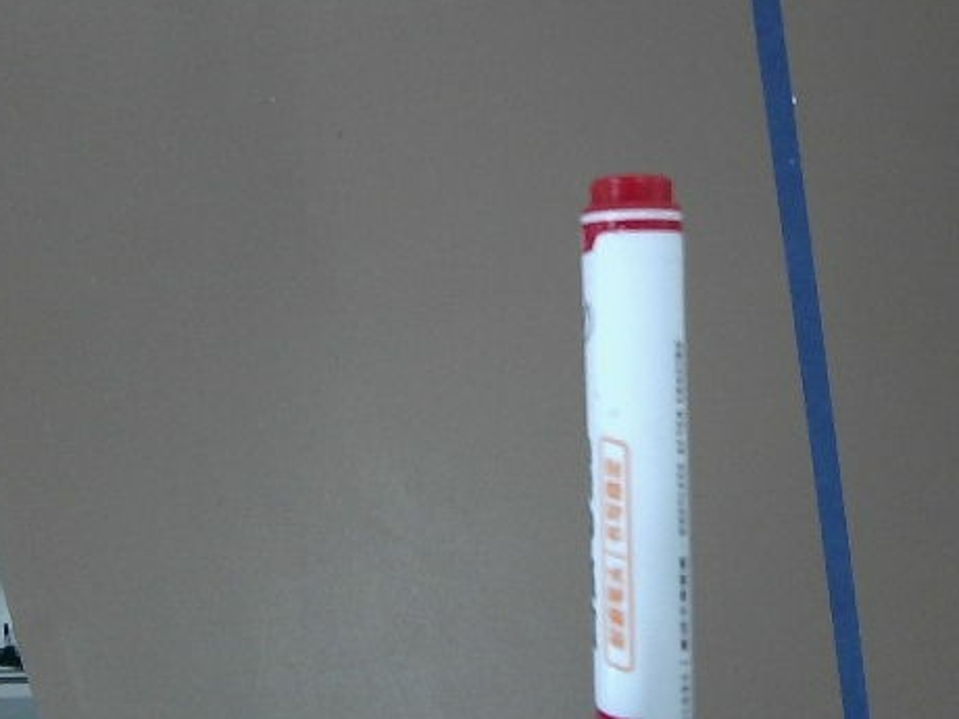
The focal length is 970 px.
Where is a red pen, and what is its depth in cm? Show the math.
Position in the image: (636, 497)
Edges: (590, 492), (688, 489)
Span in the image = √((688 - 590)² + (492 - 489)²) = 98 px
True span ≈ 1.3 cm
Distance = focal length · true span / span in the image = 970 · 1.3 / 98 = 12.9 cm
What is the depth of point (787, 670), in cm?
39.2
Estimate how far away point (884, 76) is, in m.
0.339
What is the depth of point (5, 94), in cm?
41.0
